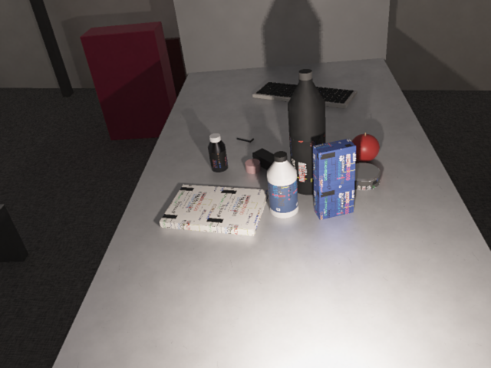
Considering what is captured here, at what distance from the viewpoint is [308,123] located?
1045 millimetres

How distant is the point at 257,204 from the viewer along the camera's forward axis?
1.117m

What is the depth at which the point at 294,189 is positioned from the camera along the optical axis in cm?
106.1

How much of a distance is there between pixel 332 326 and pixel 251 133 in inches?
31.11

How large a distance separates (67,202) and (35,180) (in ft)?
1.307

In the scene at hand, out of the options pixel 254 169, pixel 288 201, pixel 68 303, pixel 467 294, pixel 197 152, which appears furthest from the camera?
pixel 68 303

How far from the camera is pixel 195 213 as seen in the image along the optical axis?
1112 millimetres

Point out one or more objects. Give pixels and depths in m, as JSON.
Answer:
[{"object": "bottle", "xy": [217, 153], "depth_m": 1.258}, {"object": "keyboard", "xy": [287, 90], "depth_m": 1.692}]

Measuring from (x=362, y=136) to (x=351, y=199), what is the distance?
9.78 inches

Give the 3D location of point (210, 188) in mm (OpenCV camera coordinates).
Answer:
(-92, 11, 1198)

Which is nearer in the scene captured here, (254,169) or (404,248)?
(404,248)

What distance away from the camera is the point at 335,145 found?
3.253 ft

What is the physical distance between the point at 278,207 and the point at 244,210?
0.084m

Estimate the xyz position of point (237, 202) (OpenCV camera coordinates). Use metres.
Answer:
(-0.020, 0.047, 1.131)

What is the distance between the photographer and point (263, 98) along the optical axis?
1.686 metres

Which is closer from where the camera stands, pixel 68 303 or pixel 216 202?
pixel 216 202

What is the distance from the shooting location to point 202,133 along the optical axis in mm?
1504

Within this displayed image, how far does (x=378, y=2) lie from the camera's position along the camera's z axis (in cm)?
179.5
